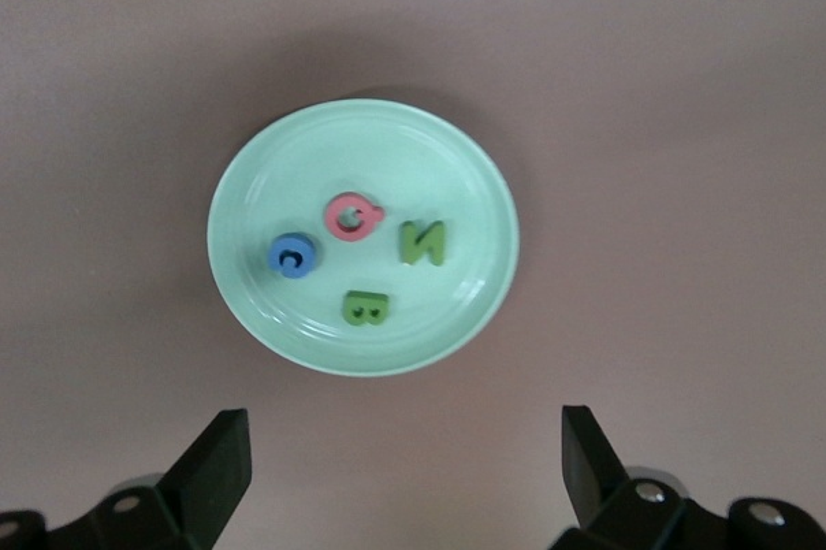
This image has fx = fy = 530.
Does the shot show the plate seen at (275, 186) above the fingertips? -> yes
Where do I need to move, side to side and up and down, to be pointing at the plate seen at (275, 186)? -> left: 94 mm; up: 63 mm
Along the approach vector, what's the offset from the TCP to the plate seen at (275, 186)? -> 187 mm
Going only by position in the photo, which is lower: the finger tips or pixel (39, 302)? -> the finger tips
